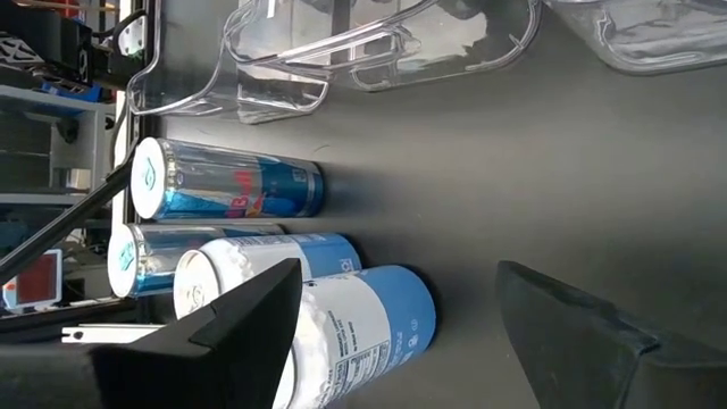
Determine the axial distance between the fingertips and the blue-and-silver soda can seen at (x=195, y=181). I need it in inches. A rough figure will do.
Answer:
The forward offset of the blue-and-silver soda can seen at (x=195, y=181) from the gripper's fingertips along the approach axis is 5 inches.
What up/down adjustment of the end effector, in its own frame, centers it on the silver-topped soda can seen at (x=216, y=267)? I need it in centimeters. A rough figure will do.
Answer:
The up/down move of the end effector in its own frame that lines it up with the silver-topped soda can seen at (x=216, y=267) is 5 centimeters down.
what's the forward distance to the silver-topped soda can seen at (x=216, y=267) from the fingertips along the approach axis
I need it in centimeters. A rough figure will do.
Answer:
For the fingertips to be even with the silver-topped soda can seen at (x=216, y=267), the arm must advance 9 centimeters.
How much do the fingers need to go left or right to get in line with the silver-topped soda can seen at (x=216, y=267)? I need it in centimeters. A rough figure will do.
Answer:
The left/right gap between the gripper fingers and the silver-topped soda can seen at (x=216, y=267) measures 10 centimeters to the left.
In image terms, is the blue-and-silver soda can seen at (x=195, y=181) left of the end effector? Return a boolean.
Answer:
True
